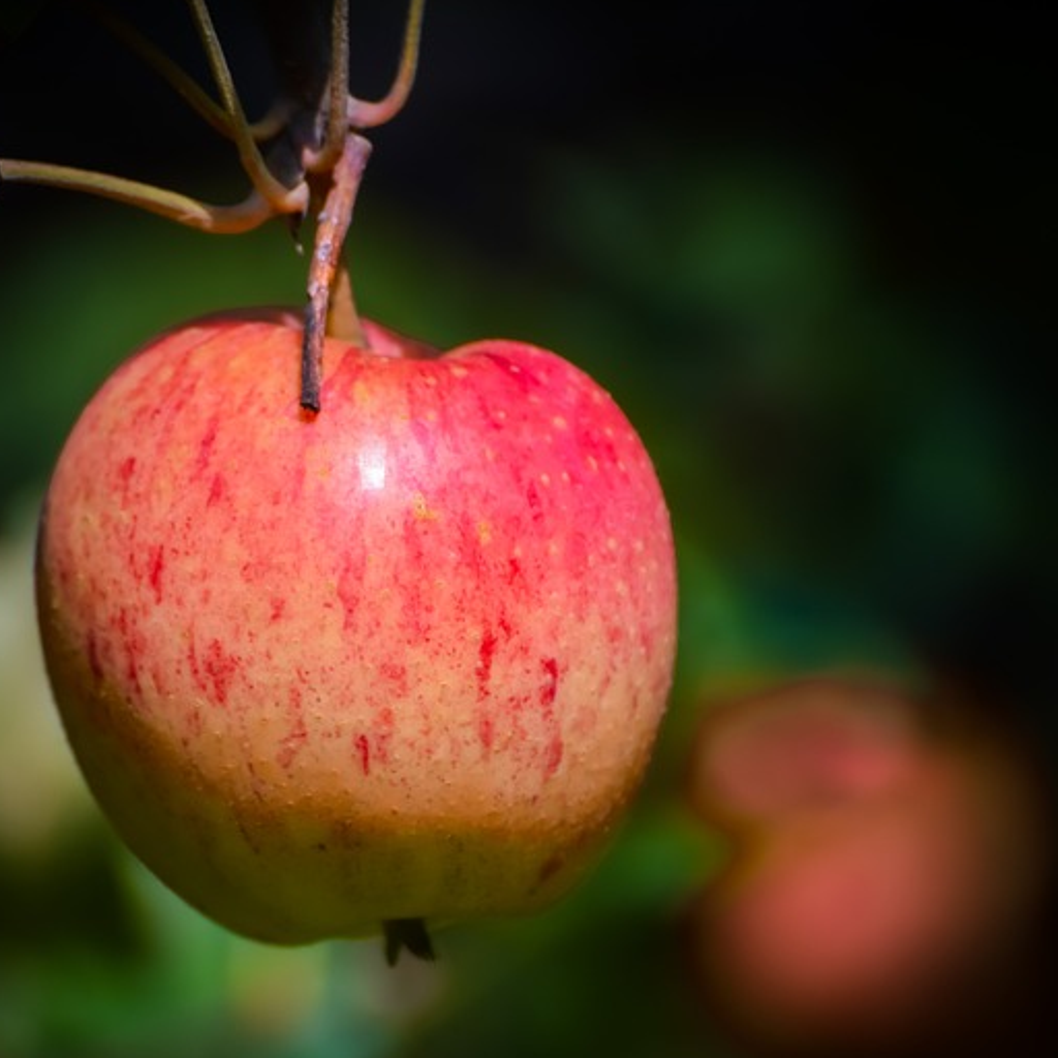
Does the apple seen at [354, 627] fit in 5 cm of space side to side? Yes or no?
no

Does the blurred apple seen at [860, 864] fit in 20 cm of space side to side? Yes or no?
yes

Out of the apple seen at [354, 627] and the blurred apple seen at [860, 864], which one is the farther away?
The blurred apple, it's more distant.

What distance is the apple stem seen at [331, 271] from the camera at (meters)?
0.339 m or so.

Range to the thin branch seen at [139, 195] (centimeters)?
I'd say 33.9 cm.

